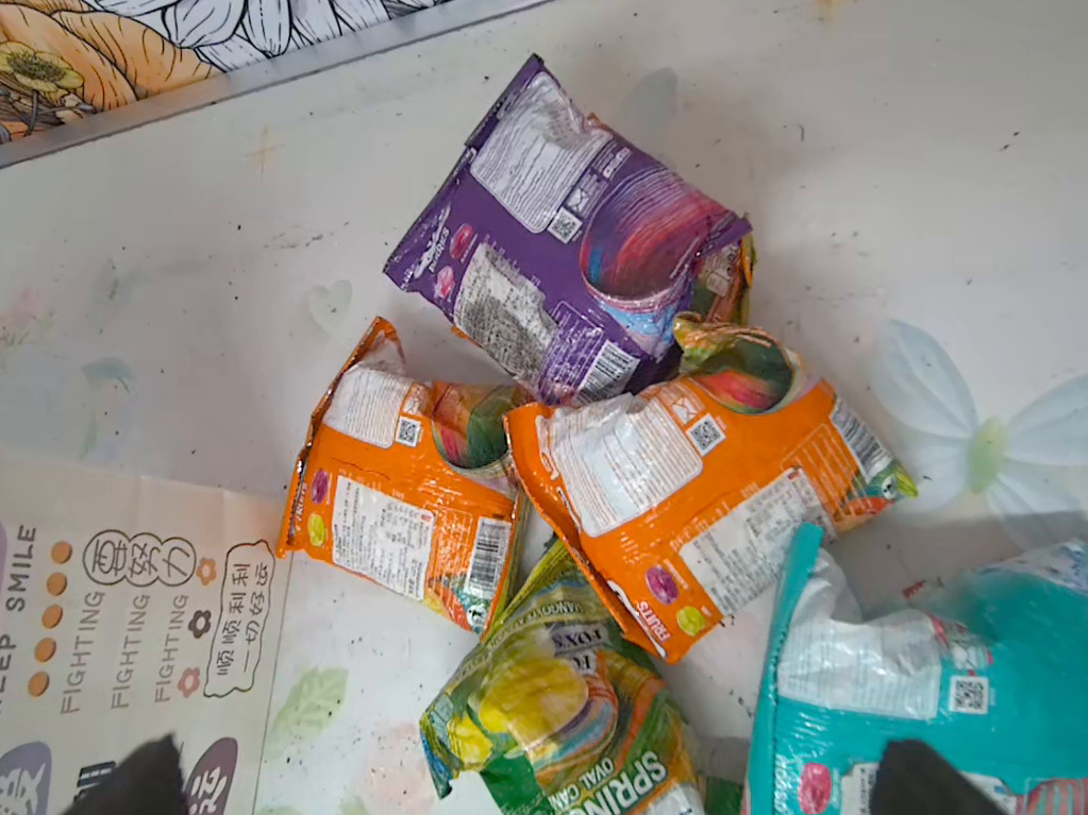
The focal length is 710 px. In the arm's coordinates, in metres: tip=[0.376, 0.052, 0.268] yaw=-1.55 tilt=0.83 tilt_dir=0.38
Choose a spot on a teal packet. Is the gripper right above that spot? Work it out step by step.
Teal packet: pixel (985, 669)
Where the gripper would land: (726, 658)
Error right in the image ≈ 0.093 m
Error up in the image ≈ 0.000 m
Image right, in the arm's axes = (cos(yaw), sin(yaw)) = (cos(-1.55), sin(-1.55)) = (0.021, -1.000)
Image up, in the arm's axes = (-sin(yaw), cos(yaw)) = (1.000, 0.021)
Move = error right × image right + error up × image up = 0.093 × (0.021, -1.000) + 0.000 × (1.000, 0.021) = (0.002, -0.093) m
Target = tip + move = (0.376, 0.052) + (0.002, -0.093) = (0.378, -0.041) m
Length of the move = √(0.002² + (-0.093)²) = 0.093 m
Lined up (within 0.02 m)? 0.093 ≥ 0.02, so no
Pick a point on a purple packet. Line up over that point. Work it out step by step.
Purple packet: pixel (559, 244)
Where the gripper would land: (726, 658)
Error right in the image ≈ -0.052 m
Error up in the image ≈ 0.168 m
Image right, in the arm's axes = (cos(yaw), sin(yaw)) = (cos(-1.55), sin(-1.55)) = (0.021, -1.000)
Image up, in the arm's axes = (-sin(yaw), cos(yaw)) = (1.000, 0.021)
Move = error right × image right + error up × image up = -0.052 × (0.021, -1.000) + 0.168 × (1.000, 0.021) = (0.167, 0.056) m
Target = tip + move = (0.376, 0.052) + (0.167, 0.056) = (0.543, 0.108) m
Length of the move = √(0.167² + 0.056²) = 0.176 m
Lined up before the move (within 0.02 m)? 0.176 ≥ 0.02, so no
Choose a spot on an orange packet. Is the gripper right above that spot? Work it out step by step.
Orange packet: pixel (680, 479)
Where the gripper would land: (726, 658)
Error right in the image ≈ -0.005 m
Error up in the image ≈ 0.066 m
Image right, in the arm's axes = (cos(yaw), sin(yaw)) = (cos(-1.55), sin(-1.55)) = (0.021, -1.000)
Image up, in the arm's axes = (-sin(yaw), cos(yaw)) = (1.000, 0.021)
Move = error right × image right + error up × image up = -0.005 × (0.021, -1.000) + 0.066 × (1.000, 0.021) = (0.066, 0.006) m
Target = tip + move = (0.376, 0.052) + (0.066, 0.006) = (0.442, 0.058) m
Length of the move = √(0.066² + 0.006²) = 0.066 m
Lined up (within 0.02 m)? 0.066 ≥ 0.02, so no
